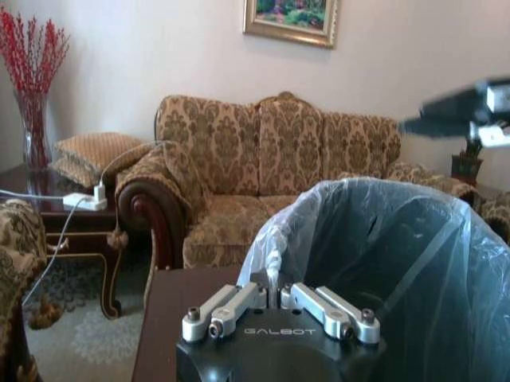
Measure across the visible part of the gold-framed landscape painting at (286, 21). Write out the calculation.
Actual span ≈ 81.2 cm
Edge pixels: (244, 20), (334, 24)
Apparent span = √((334 − 244)² + (24 − 20)²) = 90 px
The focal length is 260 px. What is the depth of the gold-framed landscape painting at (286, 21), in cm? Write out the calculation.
Depth = focal length × actual span / apparent span = 260 × 81.2 / 90 = 234.6 cm
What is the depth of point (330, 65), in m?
2.368
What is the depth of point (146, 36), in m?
1.986
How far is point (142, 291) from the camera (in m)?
1.624
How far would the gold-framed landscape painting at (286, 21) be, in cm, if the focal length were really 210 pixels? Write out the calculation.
Depth = focal length × actual span / apparent span = 210 × 81.2 / 90 = 189.5 cm
